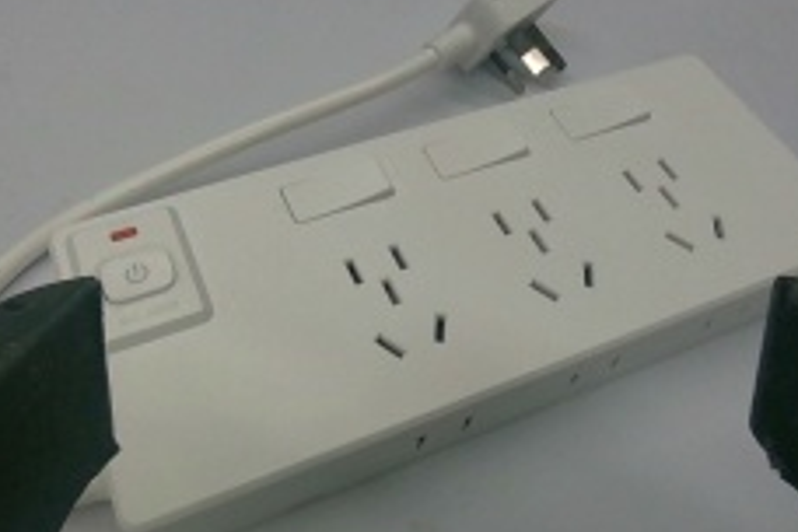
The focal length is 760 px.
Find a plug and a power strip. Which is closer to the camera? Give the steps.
Plug: at (505, 43), depth ≈ 26.5 cm
Power strip: at (390, 292), depth ≈ 19.4 cm
Depths: 19.4 < 26.5
Closer: power strip
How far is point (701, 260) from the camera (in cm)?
20.6
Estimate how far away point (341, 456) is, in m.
0.171
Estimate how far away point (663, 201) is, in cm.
21.6
